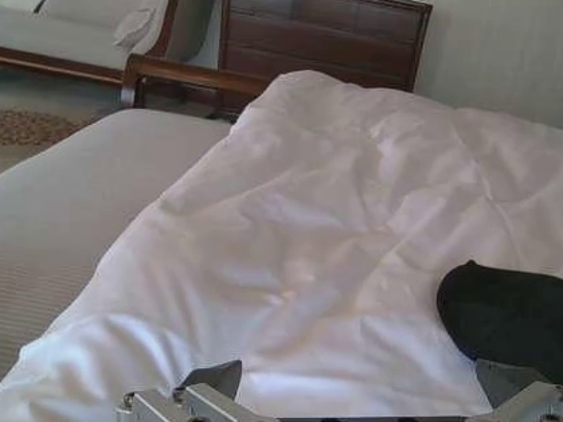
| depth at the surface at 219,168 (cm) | 75.1 |
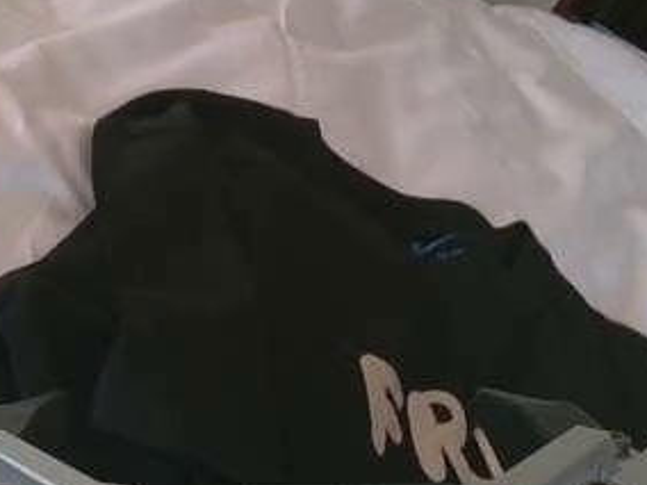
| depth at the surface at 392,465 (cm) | 35.4 |
